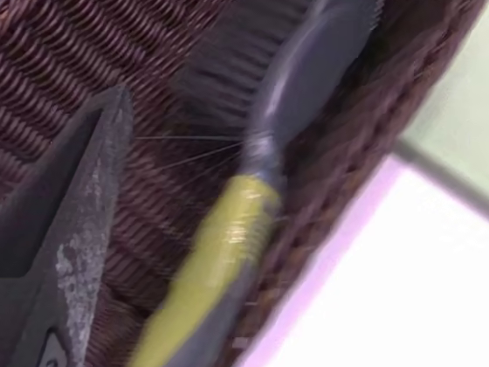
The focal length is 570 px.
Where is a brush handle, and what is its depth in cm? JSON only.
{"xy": [190, 324], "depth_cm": 22.3}
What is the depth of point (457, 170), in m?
0.35
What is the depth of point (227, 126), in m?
0.30
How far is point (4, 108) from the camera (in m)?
0.30
